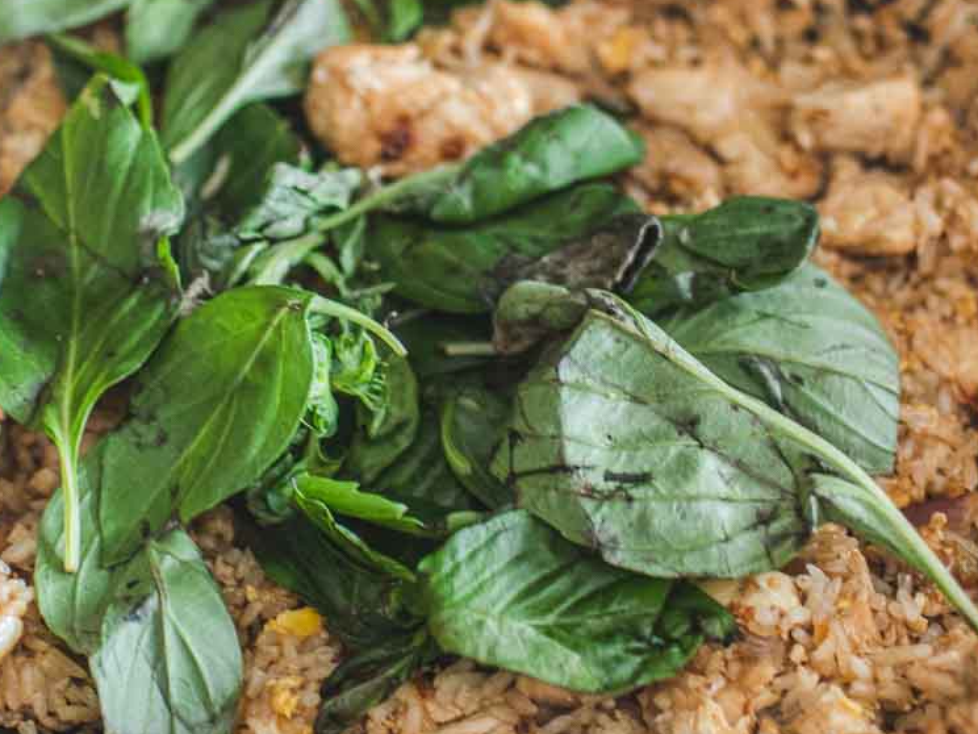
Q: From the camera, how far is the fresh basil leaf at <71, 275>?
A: Approximately 47.4cm
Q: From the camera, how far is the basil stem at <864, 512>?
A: Approximately 43.4cm
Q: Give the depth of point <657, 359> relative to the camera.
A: Approximately 44.3cm
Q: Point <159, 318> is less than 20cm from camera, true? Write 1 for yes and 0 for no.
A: 0
